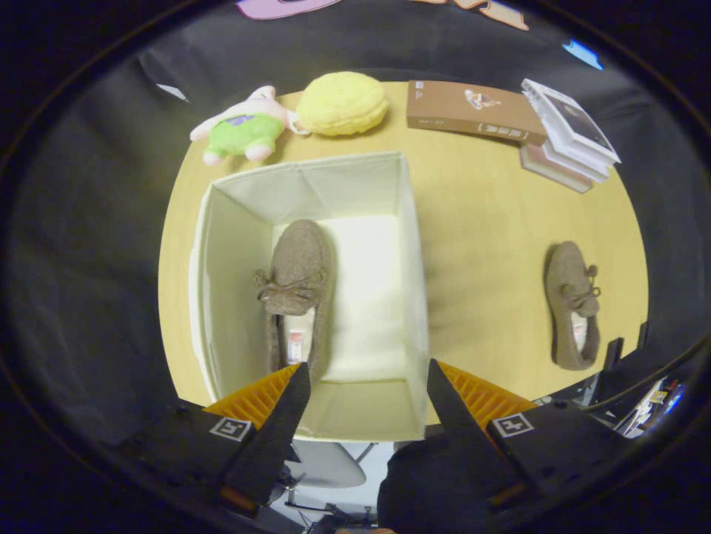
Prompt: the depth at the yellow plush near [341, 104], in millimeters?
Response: 311 millimeters, roughly.

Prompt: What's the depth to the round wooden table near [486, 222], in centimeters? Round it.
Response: Its depth is about 34 centimeters.

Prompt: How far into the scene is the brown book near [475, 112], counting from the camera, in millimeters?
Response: Its depth is about 316 millimeters.

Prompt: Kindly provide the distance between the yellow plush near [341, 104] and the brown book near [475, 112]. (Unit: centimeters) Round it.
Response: Best guess: 24 centimeters.

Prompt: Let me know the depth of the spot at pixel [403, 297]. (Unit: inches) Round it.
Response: 12 inches or so.

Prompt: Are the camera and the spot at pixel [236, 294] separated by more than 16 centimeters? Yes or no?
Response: Yes.

